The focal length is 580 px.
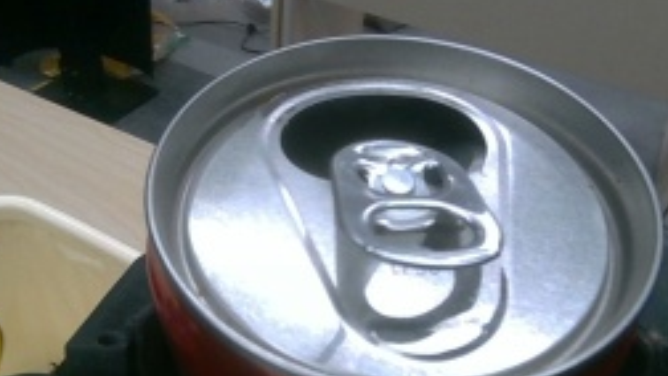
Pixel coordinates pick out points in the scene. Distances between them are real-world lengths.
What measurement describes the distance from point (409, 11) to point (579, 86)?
35.72 inches

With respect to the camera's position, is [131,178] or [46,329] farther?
[131,178]

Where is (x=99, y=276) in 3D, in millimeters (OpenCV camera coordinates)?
(-111, 42, 263)

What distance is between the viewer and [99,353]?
0.217ft

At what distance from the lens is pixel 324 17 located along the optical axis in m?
1.948

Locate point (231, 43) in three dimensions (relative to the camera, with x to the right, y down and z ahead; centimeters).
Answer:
(-36.7, -51.1, 209.0)

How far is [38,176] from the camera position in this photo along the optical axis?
510mm

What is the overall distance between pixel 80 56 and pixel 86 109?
146 mm

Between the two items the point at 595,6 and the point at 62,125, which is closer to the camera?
the point at 62,125

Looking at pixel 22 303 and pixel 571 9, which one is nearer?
pixel 22 303

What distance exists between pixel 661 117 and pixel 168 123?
164.8 cm

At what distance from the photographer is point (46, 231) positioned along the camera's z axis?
0.263m

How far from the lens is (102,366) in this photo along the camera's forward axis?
6.6cm

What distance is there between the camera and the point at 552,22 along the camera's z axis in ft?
4.696

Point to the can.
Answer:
(404, 305)

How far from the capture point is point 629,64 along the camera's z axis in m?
1.416

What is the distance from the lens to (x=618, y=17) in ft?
4.467

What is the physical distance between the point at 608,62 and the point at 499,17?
0.279m
